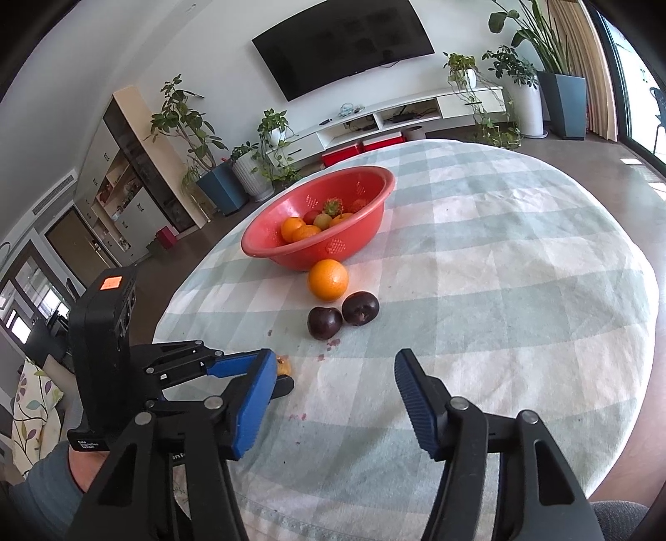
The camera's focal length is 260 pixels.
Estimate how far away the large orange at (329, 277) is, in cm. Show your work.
Real span ≈ 3.7 cm
Edge pixels: (313, 294), (342, 265)
Apparent span = √((342 − 313)² + (294 − 265)²) = 41 px
Distance = focal length × real span / apparent span = 260 × 3.7 / 41 = 23.5 cm
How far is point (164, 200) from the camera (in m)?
2.67
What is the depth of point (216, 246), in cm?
51.3
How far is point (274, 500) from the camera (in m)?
0.12
